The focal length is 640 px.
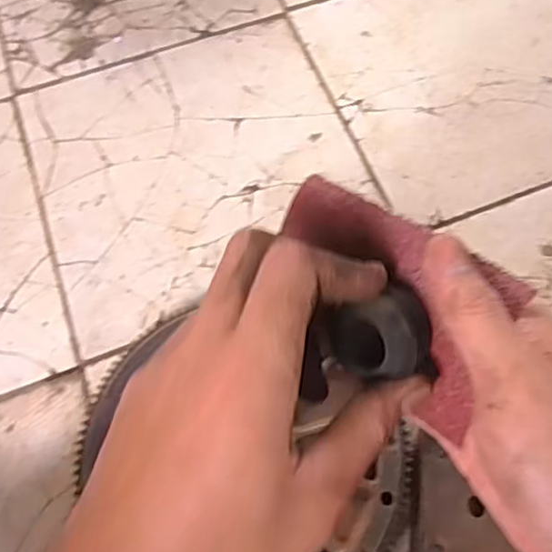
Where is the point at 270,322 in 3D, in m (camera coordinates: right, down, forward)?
(-0.001, 0.013, 0.188)

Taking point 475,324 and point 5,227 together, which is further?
point 5,227

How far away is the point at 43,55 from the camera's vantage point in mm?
900

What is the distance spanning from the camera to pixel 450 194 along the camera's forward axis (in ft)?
2.617

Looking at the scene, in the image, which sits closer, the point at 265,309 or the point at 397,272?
the point at 265,309

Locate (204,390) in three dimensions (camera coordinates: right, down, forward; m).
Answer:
(-0.020, 0.032, 0.187)

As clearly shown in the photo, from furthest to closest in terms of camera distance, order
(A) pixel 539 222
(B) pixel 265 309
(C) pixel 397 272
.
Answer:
1. (A) pixel 539 222
2. (C) pixel 397 272
3. (B) pixel 265 309

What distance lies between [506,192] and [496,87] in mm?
166

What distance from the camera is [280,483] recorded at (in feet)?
0.618

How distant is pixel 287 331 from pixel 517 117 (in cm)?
76.0

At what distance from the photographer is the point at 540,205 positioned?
788 millimetres

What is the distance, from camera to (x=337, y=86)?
859mm

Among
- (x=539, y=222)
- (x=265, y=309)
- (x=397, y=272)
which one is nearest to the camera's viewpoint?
(x=265, y=309)

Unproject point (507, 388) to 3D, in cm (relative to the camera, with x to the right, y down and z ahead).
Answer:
(6.6, 3.2, 18.3)

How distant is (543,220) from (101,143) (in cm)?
57.8

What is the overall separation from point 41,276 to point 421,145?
19.79 inches

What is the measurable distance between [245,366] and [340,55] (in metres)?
0.778

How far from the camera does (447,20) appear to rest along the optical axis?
894 mm

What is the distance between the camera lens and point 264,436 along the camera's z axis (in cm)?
18.2

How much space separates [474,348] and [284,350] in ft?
0.195

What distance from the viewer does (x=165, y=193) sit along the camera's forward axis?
808mm

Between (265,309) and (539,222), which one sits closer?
(265,309)

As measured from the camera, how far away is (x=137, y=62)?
0.889 metres
